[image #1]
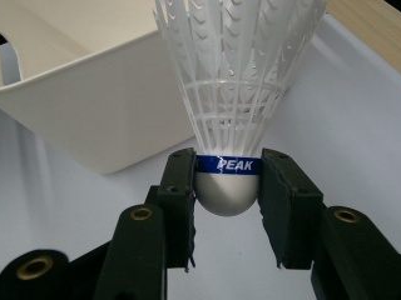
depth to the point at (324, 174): 0.25 metres
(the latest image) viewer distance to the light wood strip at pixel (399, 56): 0.33 metres
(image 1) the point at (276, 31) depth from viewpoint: 0.07 metres
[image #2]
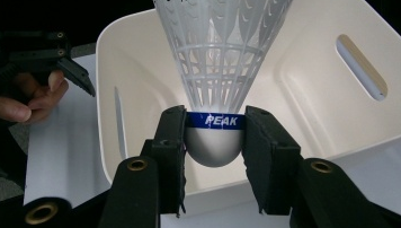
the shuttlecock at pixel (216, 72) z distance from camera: 0.08 metres
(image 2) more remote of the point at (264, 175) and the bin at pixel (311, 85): the bin at pixel (311, 85)
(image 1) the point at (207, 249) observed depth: 0.24 metres
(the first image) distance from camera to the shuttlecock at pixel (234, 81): 0.07 metres
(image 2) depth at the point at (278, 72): 0.36 metres
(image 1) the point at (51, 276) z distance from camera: 0.06 metres
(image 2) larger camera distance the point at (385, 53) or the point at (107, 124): the point at (385, 53)
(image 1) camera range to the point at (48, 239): 0.26 metres
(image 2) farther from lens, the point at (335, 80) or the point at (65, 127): the point at (65, 127)
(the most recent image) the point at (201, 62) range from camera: 0.08 metres
